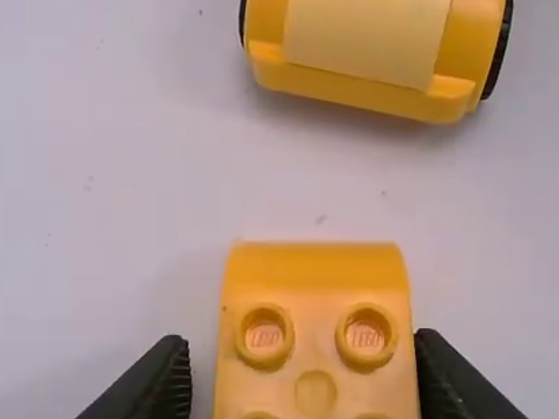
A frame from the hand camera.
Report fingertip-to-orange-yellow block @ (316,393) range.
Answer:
1.3 centimetres
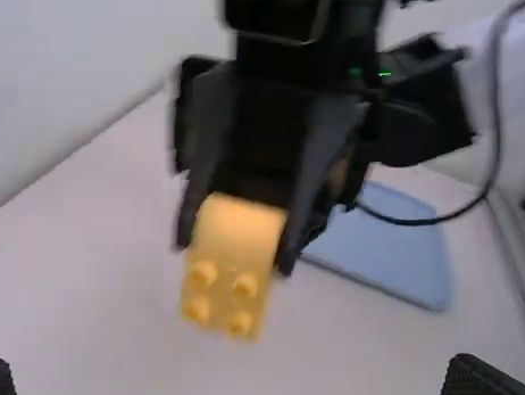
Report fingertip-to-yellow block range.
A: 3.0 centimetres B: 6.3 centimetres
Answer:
B
